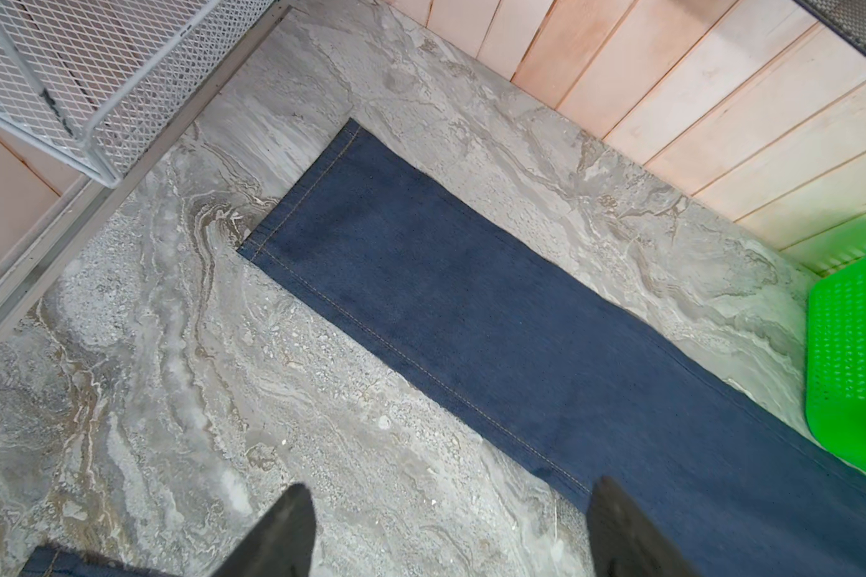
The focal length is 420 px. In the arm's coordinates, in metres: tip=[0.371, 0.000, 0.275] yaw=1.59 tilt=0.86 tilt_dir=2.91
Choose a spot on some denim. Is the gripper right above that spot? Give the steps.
Denim: at (543, 364)
Spot straight below the gripper: (353, 456)
Offset right in the image ≈ 0.172 m
Offset up in the image ≈ 0.073 m
Image right, in the arm's axes = (cos(yaw), sin(yaw)) = (cos(1.59), sin(1.59)) = (-0.019, 1.000)
Image up, in the arm's axes = (-sin(yaw), cos(yaw)) = (-1.000, -0.019)
Move = offset right × image right + offset up × image up = 0.172 × (-0.019, 1.000) + 0.073 × (-1.000, -0.019) = (-0.076, 0.171) m
Goal = tip + move = (0.371, 0.000) + (-0.076, 0.171) = (0.295, 0.171) m
Length of the move = √((-0.076)² + 0.171²) = 0.187 m
Lined up (within 0.02 m)? 0.187 ≥ 0.02, so no
